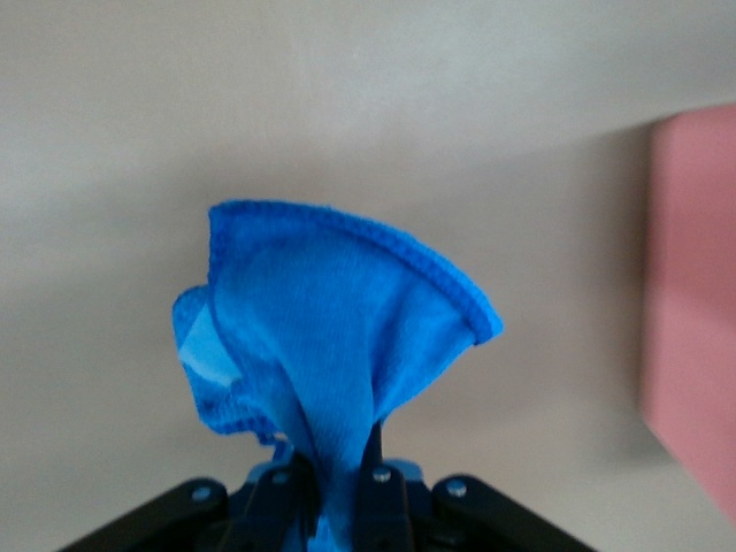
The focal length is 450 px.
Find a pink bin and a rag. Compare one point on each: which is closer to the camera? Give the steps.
Pink bin: pixel (690, 321), depth ≈ 24.3 cm
Rag: pixel (334, 346), depth ≈ 13.4 cm
Compare the depths: 13.4 < 24.3
Answer: rag
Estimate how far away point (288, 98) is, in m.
0.23
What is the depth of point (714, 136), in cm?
20.7
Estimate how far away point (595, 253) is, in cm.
26.7
